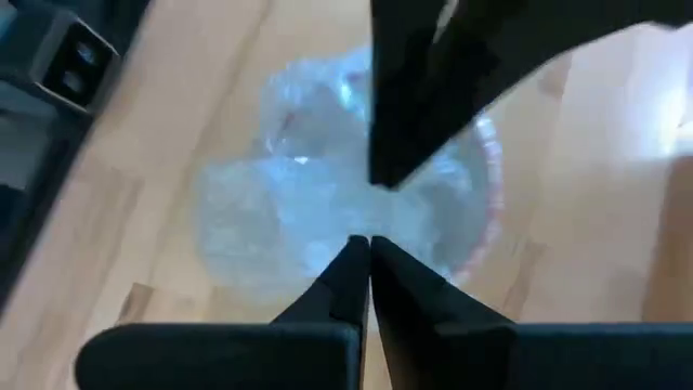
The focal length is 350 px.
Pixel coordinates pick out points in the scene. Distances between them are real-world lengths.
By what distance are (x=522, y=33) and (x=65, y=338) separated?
261 mm

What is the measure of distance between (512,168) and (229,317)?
0.210m

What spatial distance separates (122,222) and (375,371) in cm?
17.8

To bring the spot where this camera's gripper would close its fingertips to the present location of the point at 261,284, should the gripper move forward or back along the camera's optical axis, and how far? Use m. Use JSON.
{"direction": "forward", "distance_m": 0.106}

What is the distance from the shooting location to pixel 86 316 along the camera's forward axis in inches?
7.95

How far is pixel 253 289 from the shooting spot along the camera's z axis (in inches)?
8.43

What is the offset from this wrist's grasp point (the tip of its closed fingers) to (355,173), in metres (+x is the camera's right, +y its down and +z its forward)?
(-0.004, -0.033, 0.118)

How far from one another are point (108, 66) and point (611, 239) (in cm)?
35.0

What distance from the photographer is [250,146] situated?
0.733ft

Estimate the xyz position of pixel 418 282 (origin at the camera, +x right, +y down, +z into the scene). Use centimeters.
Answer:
(1.6, 1.8, 7.4)

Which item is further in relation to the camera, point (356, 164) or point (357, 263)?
point (356, 164)

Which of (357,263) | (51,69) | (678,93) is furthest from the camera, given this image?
(678,93)

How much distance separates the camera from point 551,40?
0.066m

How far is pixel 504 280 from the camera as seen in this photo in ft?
0.762

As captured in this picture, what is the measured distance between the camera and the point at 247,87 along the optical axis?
0.227 meters

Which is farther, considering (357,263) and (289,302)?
(289,302)

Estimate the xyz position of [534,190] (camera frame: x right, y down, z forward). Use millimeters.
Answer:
(131, -4, 243)

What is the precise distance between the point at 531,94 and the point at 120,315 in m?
0.304

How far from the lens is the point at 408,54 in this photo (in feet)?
0.257

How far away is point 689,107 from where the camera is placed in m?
0.265

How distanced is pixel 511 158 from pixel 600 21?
194mm

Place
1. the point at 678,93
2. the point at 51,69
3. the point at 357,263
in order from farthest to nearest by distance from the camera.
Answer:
1. the point at 678,93
2. the point at 51,69
3. the point at 357,263

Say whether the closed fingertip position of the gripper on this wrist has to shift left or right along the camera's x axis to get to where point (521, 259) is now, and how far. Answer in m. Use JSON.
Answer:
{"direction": "right", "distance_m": 0.108}

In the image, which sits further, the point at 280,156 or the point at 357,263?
the point at 280,156

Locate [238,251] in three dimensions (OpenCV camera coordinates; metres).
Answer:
(-0.065, 0.034, 0.216)

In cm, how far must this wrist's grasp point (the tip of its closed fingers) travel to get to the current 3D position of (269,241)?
12.4

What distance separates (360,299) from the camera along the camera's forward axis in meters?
0.067
